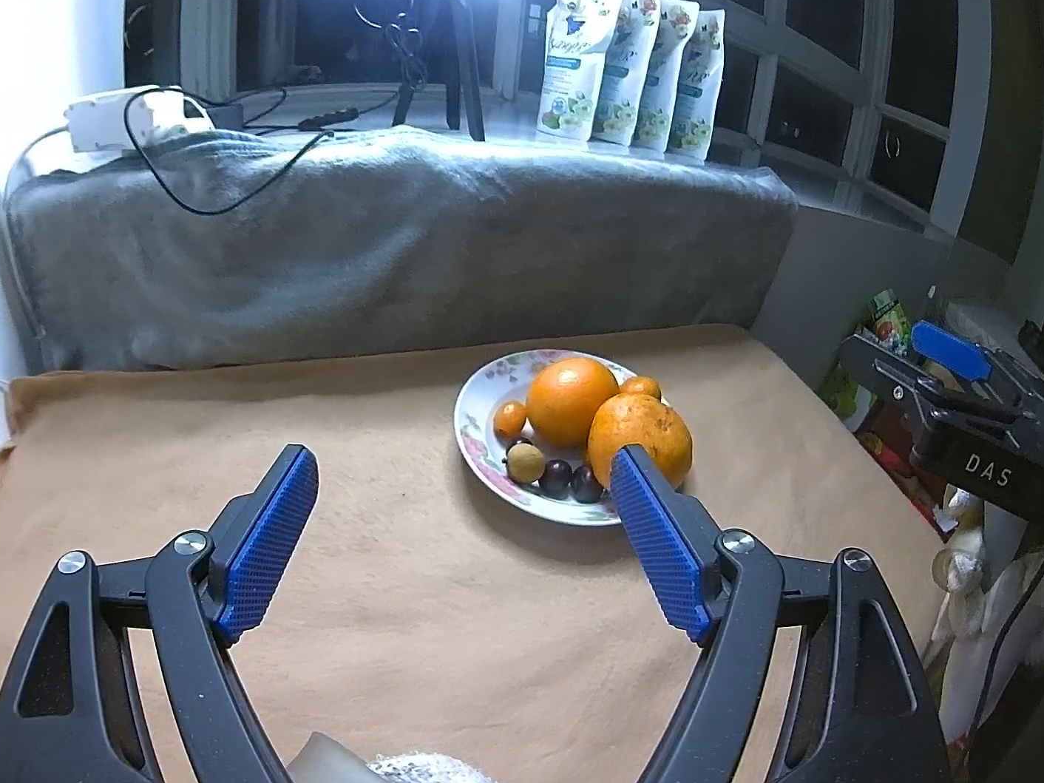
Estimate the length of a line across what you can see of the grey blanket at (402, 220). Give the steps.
Real size ≈ 18.3 cm
Edges: (396, 129), (412, 350)
Apparent size = sqrt((412 - 396)^2 + (350 - 129)^2) = 222 px
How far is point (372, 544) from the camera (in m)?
0.26
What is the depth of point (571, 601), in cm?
23.1
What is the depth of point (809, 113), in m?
1.15
